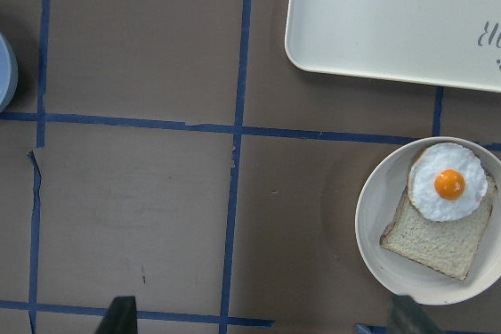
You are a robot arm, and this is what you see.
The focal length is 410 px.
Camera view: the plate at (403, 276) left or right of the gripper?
right
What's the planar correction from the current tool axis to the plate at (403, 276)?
right 0.203 m; down 0.122 m
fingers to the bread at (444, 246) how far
around 0.413 m
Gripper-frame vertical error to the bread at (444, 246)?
down 0.082 m
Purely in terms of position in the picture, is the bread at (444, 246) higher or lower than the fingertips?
higher
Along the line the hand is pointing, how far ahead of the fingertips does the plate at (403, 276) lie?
around 0.330 m
